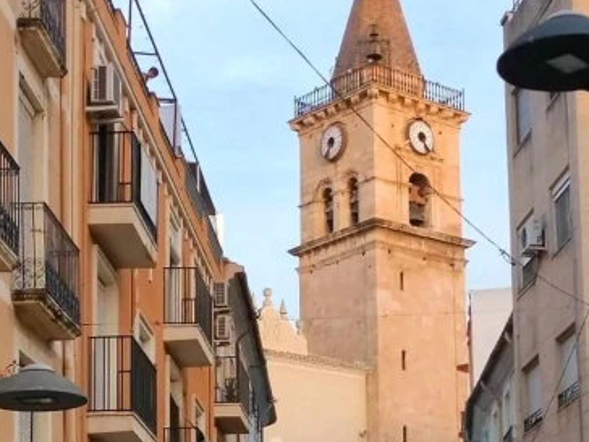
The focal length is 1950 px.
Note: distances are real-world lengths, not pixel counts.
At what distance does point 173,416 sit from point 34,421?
10.3m

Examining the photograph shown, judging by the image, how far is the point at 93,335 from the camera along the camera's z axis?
70.7 ft

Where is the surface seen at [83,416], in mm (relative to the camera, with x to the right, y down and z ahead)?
(-2247, 2083, 20891)

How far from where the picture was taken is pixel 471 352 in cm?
5832

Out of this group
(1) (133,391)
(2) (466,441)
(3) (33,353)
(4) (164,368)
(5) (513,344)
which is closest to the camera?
(3) (33,353)

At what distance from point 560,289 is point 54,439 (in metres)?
11.9

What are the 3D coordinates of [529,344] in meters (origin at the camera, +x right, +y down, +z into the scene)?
(3.80, 1.99, 31.53)

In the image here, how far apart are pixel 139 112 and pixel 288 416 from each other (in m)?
53.1

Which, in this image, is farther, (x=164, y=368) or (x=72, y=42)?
(x=164, y=368)

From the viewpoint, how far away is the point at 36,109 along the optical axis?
62.2 ft

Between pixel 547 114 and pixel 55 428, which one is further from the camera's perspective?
pixel 547 114

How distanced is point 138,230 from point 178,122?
7.75 meters

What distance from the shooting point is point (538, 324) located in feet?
101

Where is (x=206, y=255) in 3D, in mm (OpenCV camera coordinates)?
(-1544, 595, 34276)

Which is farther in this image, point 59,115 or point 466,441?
point 466,441

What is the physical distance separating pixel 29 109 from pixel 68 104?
5.27 feet

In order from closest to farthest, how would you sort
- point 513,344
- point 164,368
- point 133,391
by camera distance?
point 133,391 < point 164,368 < point 513,344

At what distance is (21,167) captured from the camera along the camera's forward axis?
60.0ft

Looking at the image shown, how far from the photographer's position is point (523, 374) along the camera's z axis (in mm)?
32258

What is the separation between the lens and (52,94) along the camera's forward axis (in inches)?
771

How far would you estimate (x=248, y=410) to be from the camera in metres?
42.9

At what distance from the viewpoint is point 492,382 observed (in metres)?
38.1

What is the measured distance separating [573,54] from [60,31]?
984 cm
